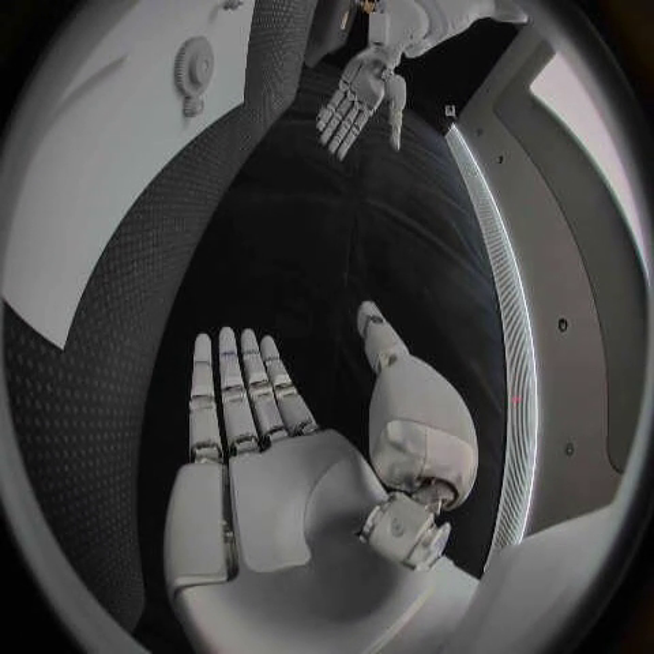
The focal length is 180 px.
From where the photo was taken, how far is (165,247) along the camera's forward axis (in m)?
0.182

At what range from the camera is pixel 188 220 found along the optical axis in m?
0.217

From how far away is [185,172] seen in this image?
0.555 feet

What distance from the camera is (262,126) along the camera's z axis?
338mm

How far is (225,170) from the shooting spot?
10.68 inches
